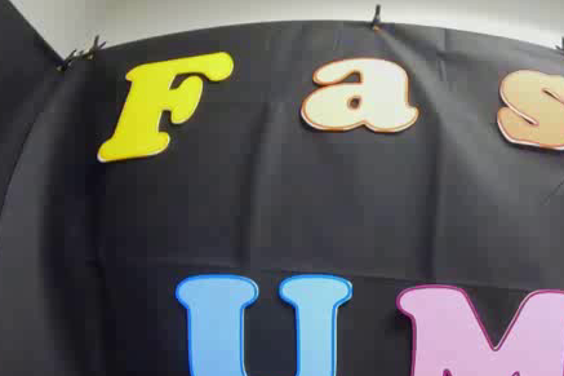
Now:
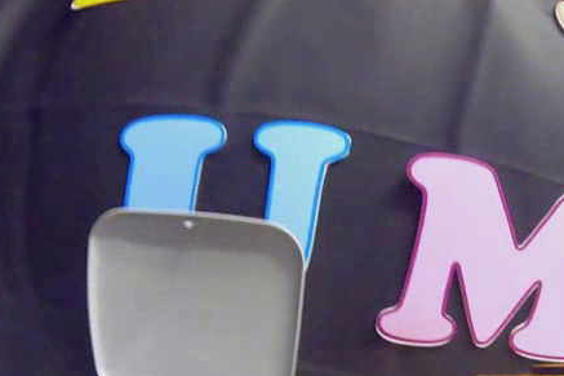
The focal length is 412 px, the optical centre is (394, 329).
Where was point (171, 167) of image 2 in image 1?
[220, 316]
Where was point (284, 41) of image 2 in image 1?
[286, 203]
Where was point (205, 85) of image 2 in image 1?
[233, 245]
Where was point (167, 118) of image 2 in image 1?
[210, 276]
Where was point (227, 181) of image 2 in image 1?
[265, 326]
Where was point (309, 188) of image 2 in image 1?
[326, 328]
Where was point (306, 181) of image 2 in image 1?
[324, 323]
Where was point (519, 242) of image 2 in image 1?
[494, 344]
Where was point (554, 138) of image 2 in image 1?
[512, 248]
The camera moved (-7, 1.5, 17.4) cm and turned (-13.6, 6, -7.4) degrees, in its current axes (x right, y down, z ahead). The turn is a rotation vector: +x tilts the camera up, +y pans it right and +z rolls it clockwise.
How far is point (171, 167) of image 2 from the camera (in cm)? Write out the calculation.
In image 1: (220, 316)
Lens distortion: too large to triangulate
Estimated depth ≈ 48.2 cm
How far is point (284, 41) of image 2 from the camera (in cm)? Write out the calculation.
In image 1: (286, 203)
Lens distortion: too large to triangulate
Estimated depth ≈ 45.1 cm
